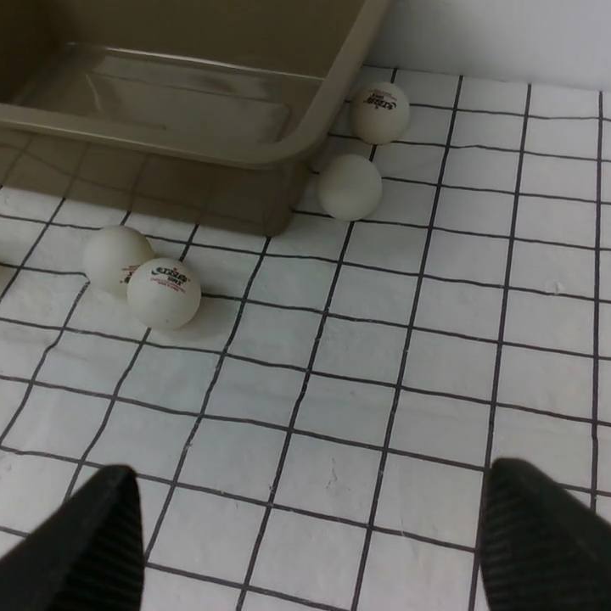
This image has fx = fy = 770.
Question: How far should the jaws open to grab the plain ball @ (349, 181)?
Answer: Probably around 3.9 cm.

